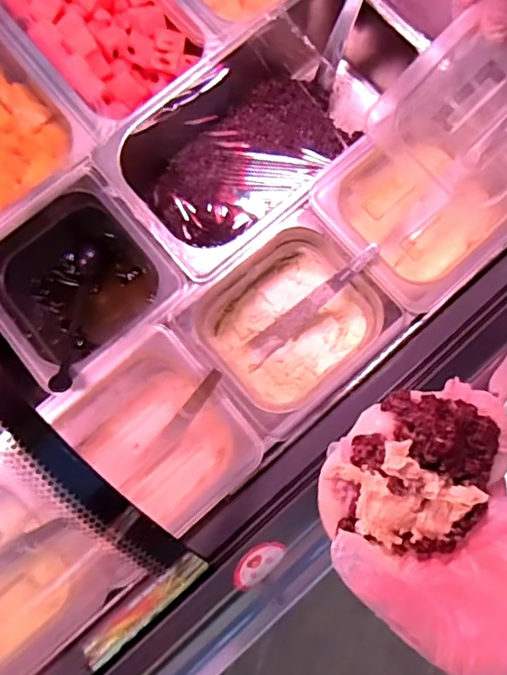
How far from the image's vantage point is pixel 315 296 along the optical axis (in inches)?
21.77

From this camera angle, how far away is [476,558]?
332 mm

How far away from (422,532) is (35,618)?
354 mm

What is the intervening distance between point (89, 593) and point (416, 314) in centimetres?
36.8

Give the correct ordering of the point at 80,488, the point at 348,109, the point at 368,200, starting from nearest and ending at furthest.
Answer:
the point at 80,488 → the point at 368,200 → the point at 348,109

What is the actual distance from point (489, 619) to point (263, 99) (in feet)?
1.716

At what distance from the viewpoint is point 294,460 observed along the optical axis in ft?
1.698

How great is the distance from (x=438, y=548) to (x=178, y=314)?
0.299 meters

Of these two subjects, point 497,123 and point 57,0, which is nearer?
point 497,123

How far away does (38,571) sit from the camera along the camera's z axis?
1.721ft

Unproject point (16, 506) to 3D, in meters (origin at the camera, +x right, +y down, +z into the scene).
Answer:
(-0.202, 0.143, 0.518)

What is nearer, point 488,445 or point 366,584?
point 366,584

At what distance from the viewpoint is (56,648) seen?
507 mm

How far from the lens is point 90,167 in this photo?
1.819 feet

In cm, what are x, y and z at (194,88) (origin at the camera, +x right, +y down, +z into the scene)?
(-5.9, -25.0, 56.7)

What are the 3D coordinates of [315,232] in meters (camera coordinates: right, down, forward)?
(0.059, -0.099, 0.535)

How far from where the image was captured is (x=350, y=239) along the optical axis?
20.76 inches

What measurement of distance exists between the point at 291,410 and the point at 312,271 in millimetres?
153

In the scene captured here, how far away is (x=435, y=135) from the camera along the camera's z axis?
537 millimetres

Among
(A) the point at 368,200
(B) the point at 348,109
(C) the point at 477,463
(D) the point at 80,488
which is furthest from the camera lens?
(B) the point at 348,109

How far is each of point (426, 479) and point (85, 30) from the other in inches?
21.79

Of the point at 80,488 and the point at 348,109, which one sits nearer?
the point at 80,488

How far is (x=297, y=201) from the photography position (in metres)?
0.529
